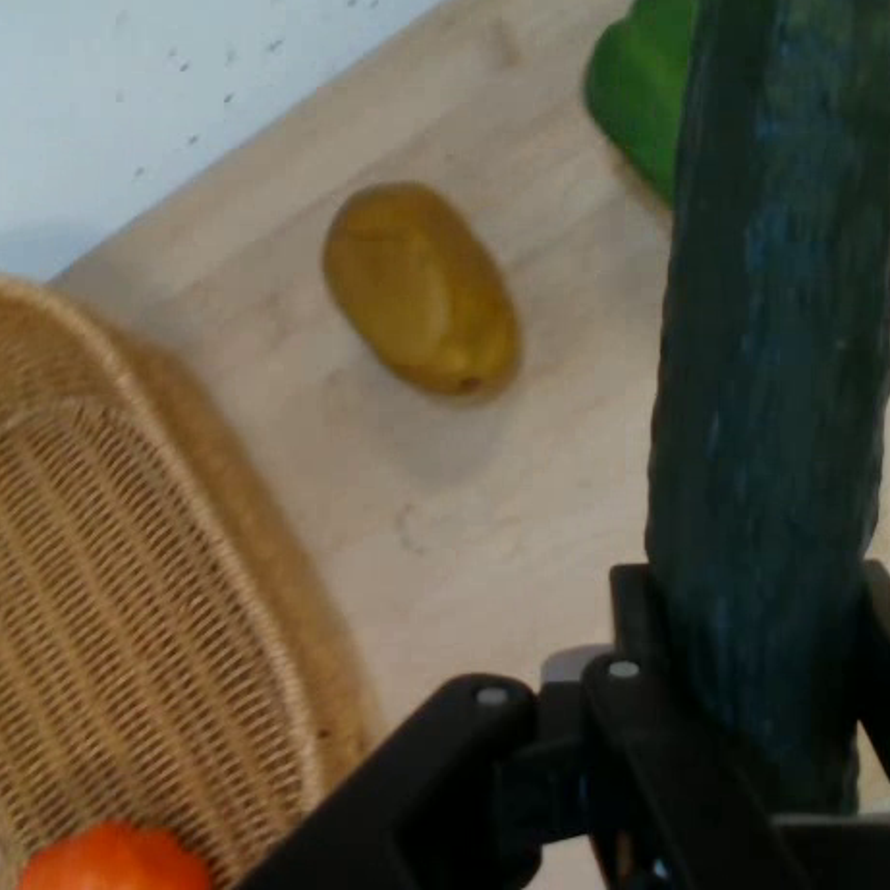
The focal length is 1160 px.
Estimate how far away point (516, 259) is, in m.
0.473
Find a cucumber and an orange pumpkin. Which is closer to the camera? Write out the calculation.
Cucumber: at (775, 377), depth ~ 14.9 cm
Orange pumpkin: at (114, 856), depth ~ 47.7 cm
Compare the depths: 14.9 < 47.7
Closer to the camera: cucumber
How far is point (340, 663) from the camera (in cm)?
47.0
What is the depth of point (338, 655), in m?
0.472
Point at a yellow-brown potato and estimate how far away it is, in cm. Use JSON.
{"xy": [414, 280], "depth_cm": 42.7}
